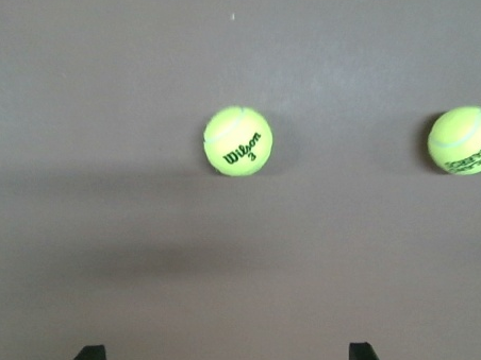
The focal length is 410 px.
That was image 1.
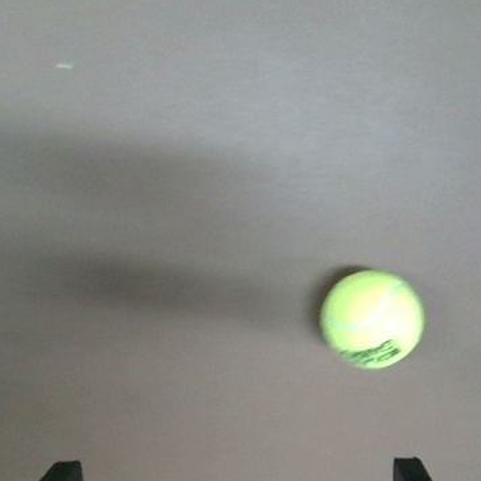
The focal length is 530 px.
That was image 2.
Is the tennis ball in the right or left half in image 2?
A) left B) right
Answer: B
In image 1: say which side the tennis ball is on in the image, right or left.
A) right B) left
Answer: A
